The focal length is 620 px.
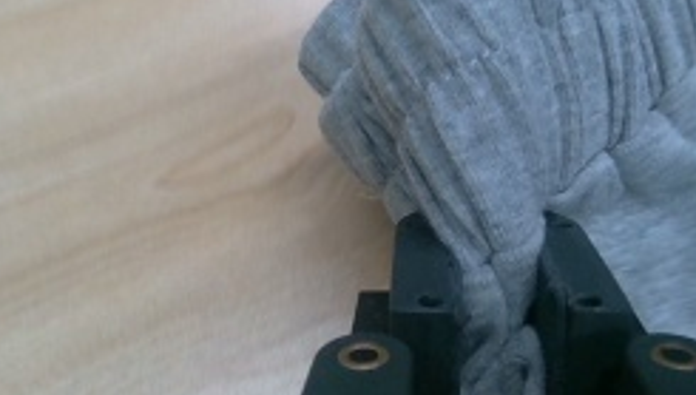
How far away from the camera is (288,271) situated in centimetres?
13.7

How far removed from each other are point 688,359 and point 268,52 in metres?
0.132

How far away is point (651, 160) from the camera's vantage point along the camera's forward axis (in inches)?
4.28

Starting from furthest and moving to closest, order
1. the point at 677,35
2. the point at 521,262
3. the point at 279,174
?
the point at 279,174, the point at 677,35, the point at 521,262

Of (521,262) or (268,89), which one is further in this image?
(268,89)

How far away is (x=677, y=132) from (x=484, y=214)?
0.053 m

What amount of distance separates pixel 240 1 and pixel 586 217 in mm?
117

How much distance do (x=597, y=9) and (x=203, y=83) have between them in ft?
0.323

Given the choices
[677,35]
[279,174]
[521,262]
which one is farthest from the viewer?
[279,174]

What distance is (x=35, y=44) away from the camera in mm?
167

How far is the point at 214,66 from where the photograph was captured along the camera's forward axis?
16.6cm

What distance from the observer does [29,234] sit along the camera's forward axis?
0.140 m

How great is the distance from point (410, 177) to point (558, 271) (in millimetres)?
28

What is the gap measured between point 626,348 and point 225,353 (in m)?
0.082

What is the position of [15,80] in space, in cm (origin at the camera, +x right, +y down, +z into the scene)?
(-7.9, -2.8, 16.0)

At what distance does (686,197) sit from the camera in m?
0.106

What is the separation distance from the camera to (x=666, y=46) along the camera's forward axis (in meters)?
0.115

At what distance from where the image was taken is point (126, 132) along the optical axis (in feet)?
0.505

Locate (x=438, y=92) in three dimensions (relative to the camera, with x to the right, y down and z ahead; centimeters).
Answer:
(1.4, -1.6, 9.5)

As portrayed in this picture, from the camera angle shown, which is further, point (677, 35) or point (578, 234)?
point (677, 35)

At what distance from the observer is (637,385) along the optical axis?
0.063 meters

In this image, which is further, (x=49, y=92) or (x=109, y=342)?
(x=49, y=92)

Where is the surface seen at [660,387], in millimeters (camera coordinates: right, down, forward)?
(33, 20, 60)
